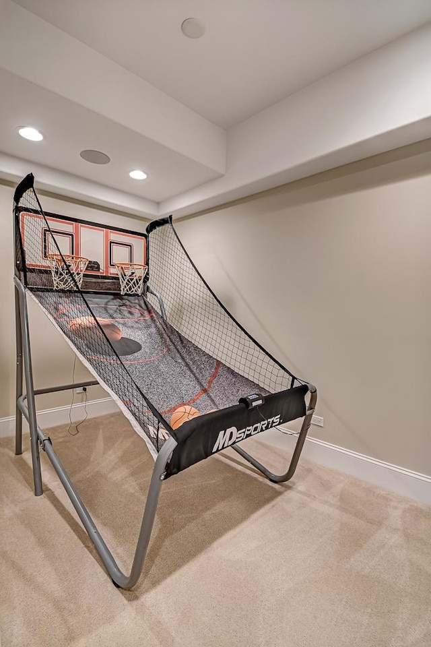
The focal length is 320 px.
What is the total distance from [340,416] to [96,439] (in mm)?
2156

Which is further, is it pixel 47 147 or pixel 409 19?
pixel 47 147

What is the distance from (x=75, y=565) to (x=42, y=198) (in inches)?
119

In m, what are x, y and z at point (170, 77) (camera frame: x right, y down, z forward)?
(-0.33, -1.79, 2.32)

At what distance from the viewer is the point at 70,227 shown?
319cm

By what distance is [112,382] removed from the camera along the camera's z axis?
5.80ft

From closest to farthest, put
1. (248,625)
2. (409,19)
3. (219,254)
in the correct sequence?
(248,625), (409,19), (219,254)

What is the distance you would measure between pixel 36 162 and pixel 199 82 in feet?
5.24

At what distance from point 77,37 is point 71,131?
551 millimetres

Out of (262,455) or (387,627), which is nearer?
(387,627)

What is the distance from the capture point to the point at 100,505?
1.98 meters

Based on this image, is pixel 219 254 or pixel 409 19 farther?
pixel 219 254

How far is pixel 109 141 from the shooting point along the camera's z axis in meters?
2.46

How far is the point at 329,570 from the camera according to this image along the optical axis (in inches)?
60.4

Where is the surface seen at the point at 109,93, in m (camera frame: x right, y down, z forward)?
(-0.72, -1.56, 2.17)

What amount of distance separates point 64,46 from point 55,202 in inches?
58.5

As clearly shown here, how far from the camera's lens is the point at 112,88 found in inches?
86.0

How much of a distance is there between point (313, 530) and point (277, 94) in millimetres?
3036

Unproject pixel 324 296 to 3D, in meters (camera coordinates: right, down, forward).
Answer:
(0.89, -0.22, 2.60)

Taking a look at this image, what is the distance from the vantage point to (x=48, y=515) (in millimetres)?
1873

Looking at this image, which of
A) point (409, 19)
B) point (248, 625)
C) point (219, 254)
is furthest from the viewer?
point (219, 254)

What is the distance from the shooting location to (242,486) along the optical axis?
224 centimetres

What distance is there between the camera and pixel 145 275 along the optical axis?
3105mm
